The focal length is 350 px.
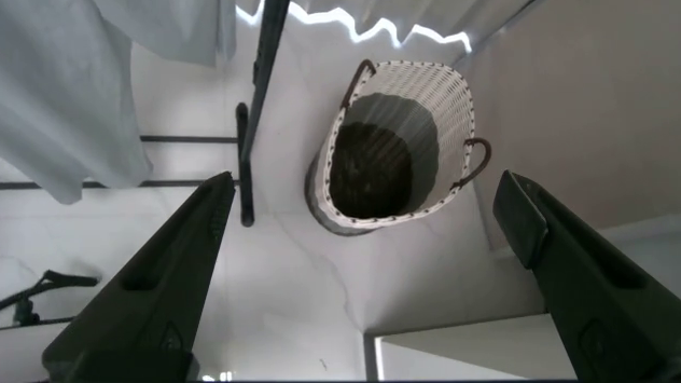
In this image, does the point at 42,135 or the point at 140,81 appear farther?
the point at 140,81

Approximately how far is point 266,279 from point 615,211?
1.014m

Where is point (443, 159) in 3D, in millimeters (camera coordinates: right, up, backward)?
(282, 88, -956)

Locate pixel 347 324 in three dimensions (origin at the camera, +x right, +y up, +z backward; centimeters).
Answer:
(2.2, -41.8, -109.5)

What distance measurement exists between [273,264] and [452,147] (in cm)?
62.7

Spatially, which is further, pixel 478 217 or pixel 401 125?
pixel 478 217

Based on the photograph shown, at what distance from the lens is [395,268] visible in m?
1.200

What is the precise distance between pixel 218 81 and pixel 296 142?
333 mm

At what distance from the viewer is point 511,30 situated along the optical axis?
48.90 inches

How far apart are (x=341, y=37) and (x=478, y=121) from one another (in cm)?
63.9

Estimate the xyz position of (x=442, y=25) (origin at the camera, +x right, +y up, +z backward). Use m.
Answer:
(0.435, 0.709, -1.481)

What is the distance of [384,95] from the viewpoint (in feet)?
3.245

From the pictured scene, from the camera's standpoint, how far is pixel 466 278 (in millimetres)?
1277

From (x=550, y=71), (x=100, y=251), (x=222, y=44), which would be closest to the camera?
(x=222, y=44)

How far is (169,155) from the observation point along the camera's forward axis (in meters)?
1.057

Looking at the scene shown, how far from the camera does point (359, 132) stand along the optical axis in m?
1.154

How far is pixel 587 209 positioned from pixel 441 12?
0.922 m

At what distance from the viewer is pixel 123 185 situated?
2.498 ft

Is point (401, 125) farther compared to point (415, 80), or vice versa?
point (401, 125)

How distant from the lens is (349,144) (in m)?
1.180

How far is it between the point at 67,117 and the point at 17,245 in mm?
608

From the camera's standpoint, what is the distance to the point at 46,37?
1.451 ft

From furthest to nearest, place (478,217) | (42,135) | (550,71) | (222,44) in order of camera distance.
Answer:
(478,217), (550,71), (222,44), (42,135)
